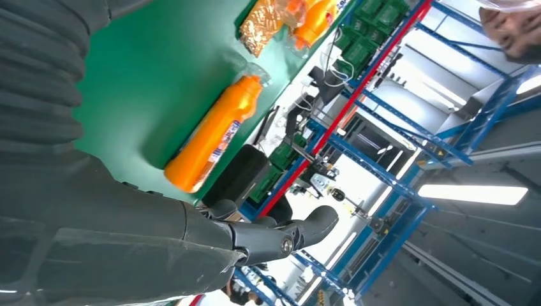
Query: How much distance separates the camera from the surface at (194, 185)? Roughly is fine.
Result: About 561 millimetres.
